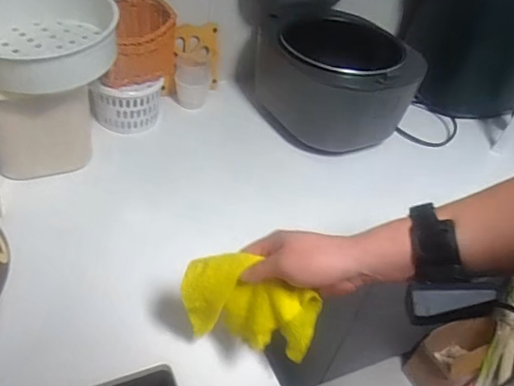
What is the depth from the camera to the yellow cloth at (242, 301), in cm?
51.6
